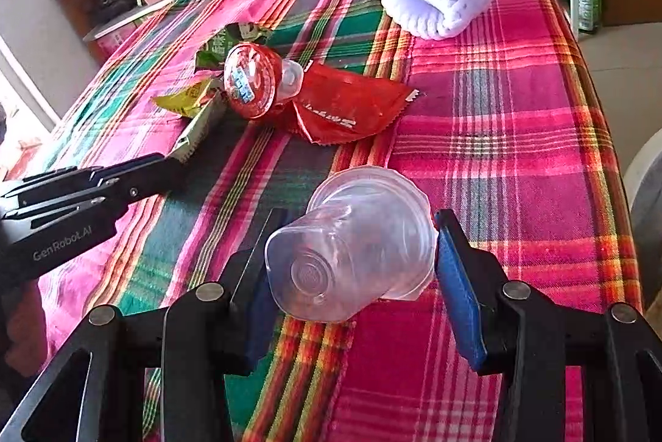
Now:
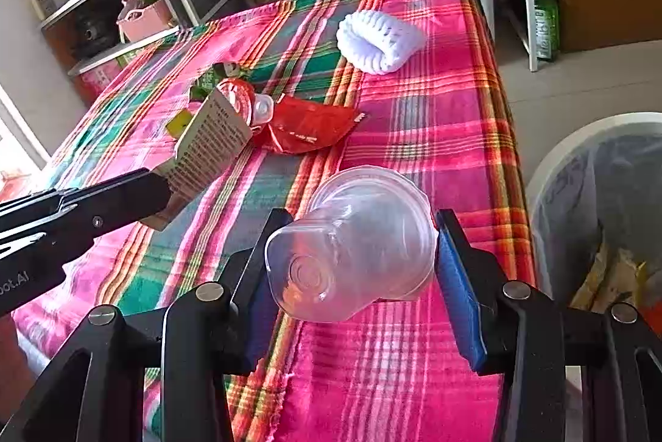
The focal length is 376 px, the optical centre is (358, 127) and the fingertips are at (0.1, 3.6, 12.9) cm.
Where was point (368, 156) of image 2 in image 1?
[426, 151]
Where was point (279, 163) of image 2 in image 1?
[305, 155]
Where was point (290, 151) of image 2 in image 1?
[322, 140]
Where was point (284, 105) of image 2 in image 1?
[313, 75]
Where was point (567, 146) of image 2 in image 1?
[658, 143]
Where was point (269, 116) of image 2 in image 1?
[296, 89]
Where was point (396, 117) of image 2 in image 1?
[461, 97]
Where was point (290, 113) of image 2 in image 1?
[321, 86]
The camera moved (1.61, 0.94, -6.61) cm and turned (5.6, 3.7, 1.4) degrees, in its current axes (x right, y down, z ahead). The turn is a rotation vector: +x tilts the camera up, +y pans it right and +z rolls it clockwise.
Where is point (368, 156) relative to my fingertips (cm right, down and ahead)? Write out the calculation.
In image 1: (426, 151)
Lens distortion: small
Without the rotation = (426, 151) rotated by (-5.6, -3.7, -1.4) degrees = (403, 186)
Parallax in x = 403 − 368 = 35 px
Pixels from centre = 403 − 358 = 45 px
Depth = (focal length × move right − pixels from centre × move ahead) ÷ parallax = (376 × 1.61 − 45 × (-6.61)) ÷ 35 = (605.36 − (-297.45)) ÷ 35 = 902.81 ÷ 35 = 25.8 cm
Right of the camera = (x − centre x) × depth ÷ focal length = (368 − 358) × 25.8 ÷ 376 = 0.7 cm
Down from the camera = (y − centre y) × depth ÷ focal length = (156 − 127) × 25.8 ÷ 376 = 2.0 cm
From the fingertips = (right, down, depth) − fingertips = (0.7, 2.0, 25.8) − (0.1, 3.6, 12.9) = (0.6, -1.6, 12.9) cm
Would the fingertips close on that exact spot? no
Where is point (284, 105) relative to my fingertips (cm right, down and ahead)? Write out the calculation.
In image 1: (313, 75)
Lens distortion: small
Without the rotation = (313, 75) rotated by (-5.6, -3.7, -1.4) degrees = (288, 113)
Parallax in y = 113 − 105 = 8 px, too small to triangulate
Depth ≈ 30.7 cm
Right of the camera = (x − centre x) × depth ÷ focal length = (284 − 358) × 30.7 ÷ 376 = -6.0 cm
Down from the camera = (y − centre y) × depth ÷ focal length = (105 − 127) × 30.7 ÷ 376 = -1.8 cm
From the fingertips = (right, down, depth) − fingertips = (-6.0, -1.8, 30.7) − (0.1, 3.6, 12.9) = (-6.1, -5.4, 17.8) cm
Would the fingertips close on that exact spot? no
